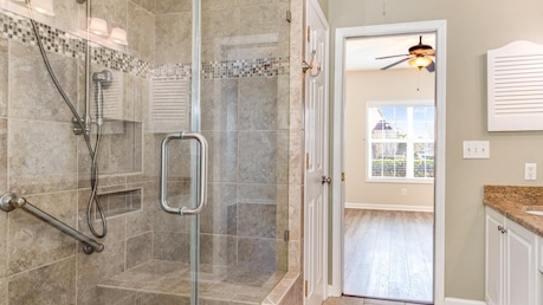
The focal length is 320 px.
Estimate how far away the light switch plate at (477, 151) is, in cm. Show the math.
Edge pixels: (462, 149), (490, 149)
Physical size ≈ 21.1 cm
Apparent size = 490 - 462 = 28 px
Distance = focal length × physical size / apparent size = 320 × 21.1 / 28 = 241.1 cm
